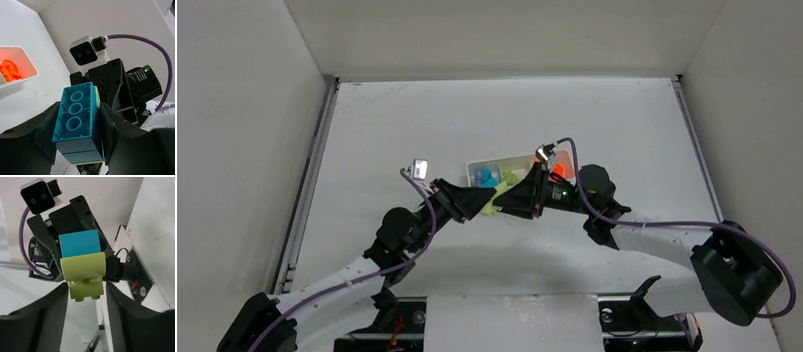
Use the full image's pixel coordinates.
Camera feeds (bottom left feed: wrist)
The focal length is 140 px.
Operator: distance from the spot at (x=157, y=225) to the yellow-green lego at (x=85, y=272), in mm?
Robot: approx. 366mm
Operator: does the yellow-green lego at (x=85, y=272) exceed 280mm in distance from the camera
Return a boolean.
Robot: false
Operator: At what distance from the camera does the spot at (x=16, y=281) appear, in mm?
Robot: approx. 971mm
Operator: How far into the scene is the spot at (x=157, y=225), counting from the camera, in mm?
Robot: approx. 405mm
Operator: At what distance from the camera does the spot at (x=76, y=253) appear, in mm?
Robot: approx. 125mm
